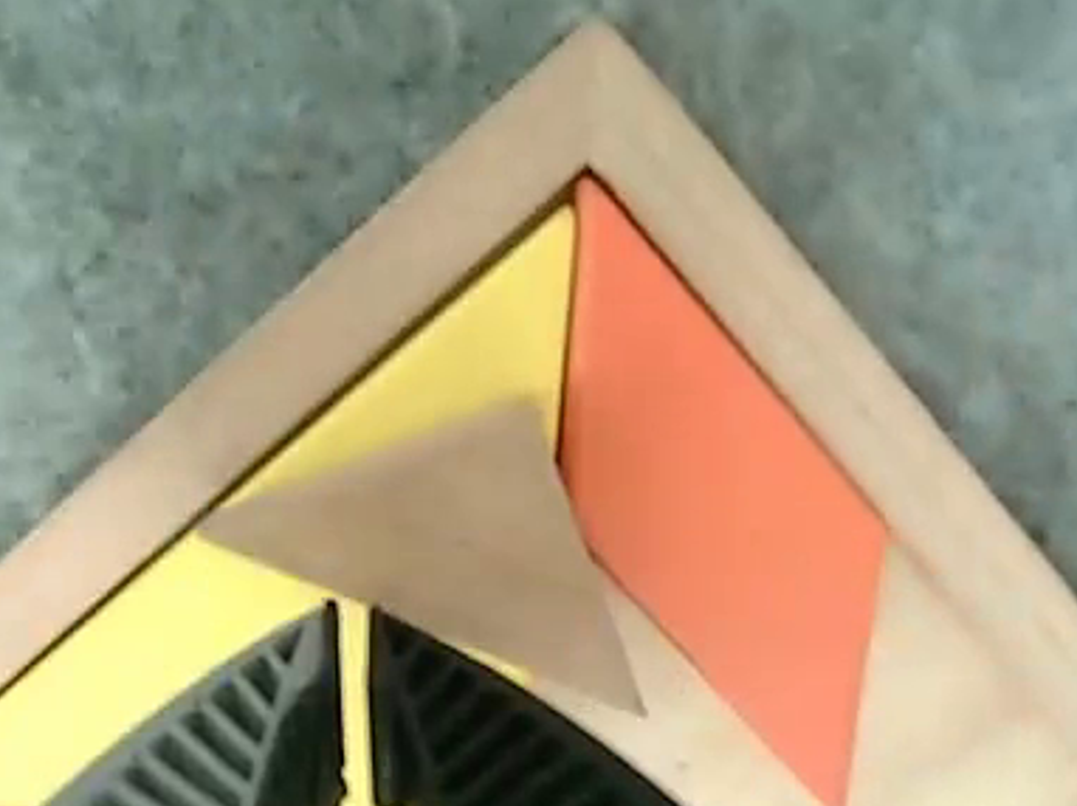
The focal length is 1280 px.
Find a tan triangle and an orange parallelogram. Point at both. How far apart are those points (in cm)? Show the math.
Tan triangle: at (455, 542), depth ≈ 12.6 cm
Orange parallelogram: at (720, 517), depth ≈ 12.7 cm
Offset across the image ≈ 2.6 cm
Depth offset = 12.7 − 12.6 = 0.1 cm
Total distance = √(offset across the image² + depth offset²) = √(2.6² + 0.1²) = 2.6 cm
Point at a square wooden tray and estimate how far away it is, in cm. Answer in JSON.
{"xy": [232, 412], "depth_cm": 12.3}
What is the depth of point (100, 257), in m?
0.126
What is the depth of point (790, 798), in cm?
14.1
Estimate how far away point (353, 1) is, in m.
0.119
